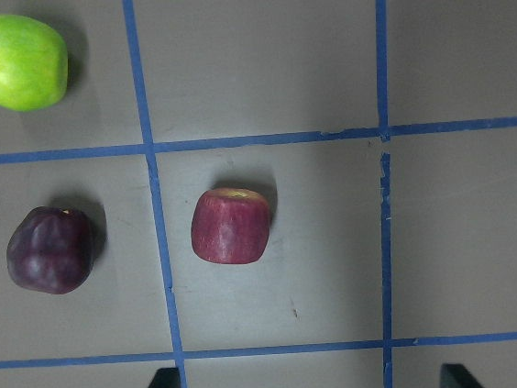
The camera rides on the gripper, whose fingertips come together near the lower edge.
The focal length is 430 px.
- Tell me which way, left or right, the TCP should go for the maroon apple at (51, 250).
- Left.
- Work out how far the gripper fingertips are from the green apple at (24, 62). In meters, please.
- 0.350 meters.
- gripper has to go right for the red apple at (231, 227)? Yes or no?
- No.
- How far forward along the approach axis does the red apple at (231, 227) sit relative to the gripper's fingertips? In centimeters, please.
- 22.7 centimeters.
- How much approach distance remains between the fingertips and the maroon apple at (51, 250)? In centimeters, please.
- 24.1 centimeters.
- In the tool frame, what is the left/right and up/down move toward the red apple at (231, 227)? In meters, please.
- Left 0.053 meters, up 0.027 meters.
